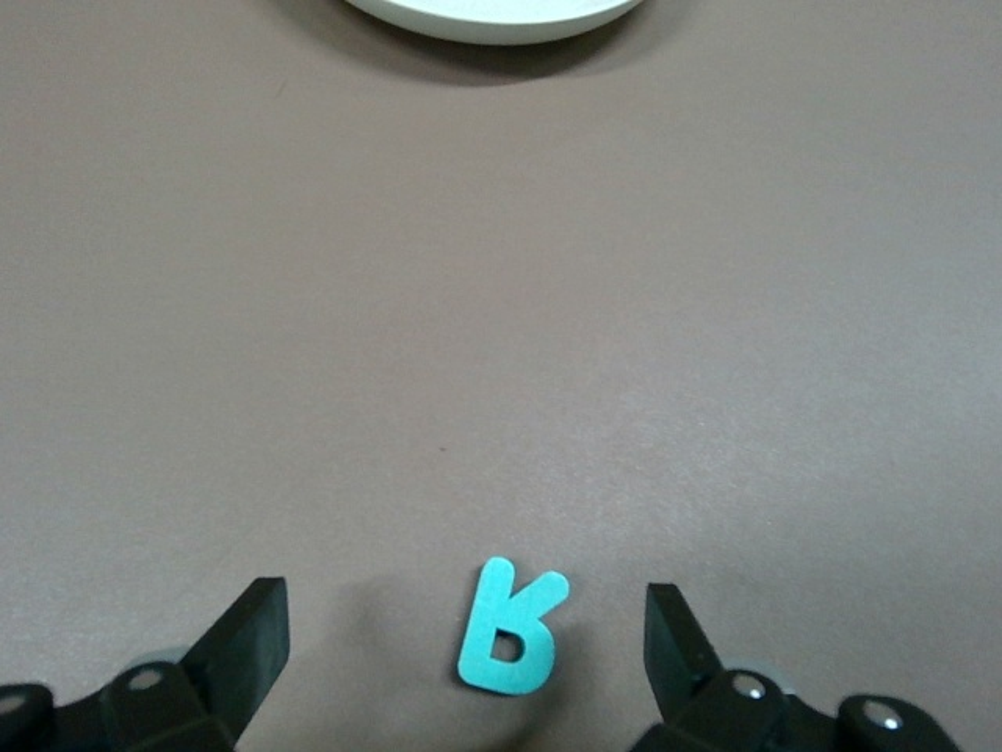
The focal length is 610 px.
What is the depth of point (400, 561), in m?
0.178
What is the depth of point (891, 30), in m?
0.303
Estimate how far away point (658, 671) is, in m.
0.135
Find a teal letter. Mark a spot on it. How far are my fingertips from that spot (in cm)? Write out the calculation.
Where the fingertips would meet: at (467, 612), depth ≈ 16.4 cm
Teal letter: at (517, 614), depth ≈ 16.9 cm
Ahead = object depth − fingertip depth = 16.9 − 16.4 = 0.5 cm
Right of the fingertips ≈ 1.4 cm
Down from the fingertips ≈ 0.3 cm
Distance = √(ahead² + right² + down²) = √(0.5² + 1.4² + 0.3²) = 1.5 cm
